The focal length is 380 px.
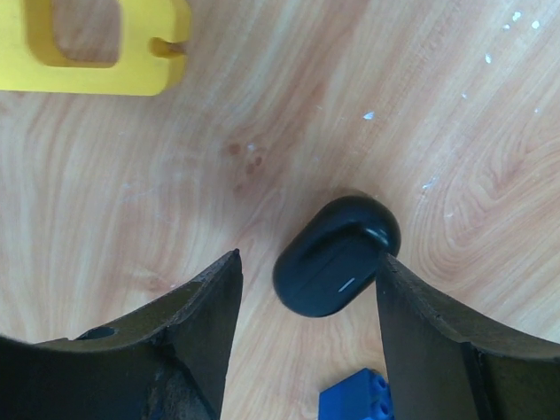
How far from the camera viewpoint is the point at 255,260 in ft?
0.636

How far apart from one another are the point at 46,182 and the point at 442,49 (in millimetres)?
184

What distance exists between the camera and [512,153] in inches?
5.85

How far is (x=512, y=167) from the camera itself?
151 mm

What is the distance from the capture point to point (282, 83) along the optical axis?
151 millimetres

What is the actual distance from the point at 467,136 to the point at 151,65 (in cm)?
12.3

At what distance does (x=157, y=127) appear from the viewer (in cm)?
16.8

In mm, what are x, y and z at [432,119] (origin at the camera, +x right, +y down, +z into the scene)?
(61, -36, 148)

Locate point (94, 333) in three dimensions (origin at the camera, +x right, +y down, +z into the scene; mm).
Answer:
(-36, 24, 78)

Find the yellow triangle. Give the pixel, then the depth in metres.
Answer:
(45,51), 0.151 metres

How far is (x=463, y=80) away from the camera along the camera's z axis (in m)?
0.139

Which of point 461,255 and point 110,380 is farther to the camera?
point 461,255

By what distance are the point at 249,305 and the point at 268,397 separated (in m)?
0.077

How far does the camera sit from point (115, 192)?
0.613 ft

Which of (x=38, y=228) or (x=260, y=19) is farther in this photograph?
(x=38, y=228)

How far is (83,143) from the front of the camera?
0.177m

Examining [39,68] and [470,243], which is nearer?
[39,68]

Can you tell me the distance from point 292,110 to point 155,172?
70 millimetres
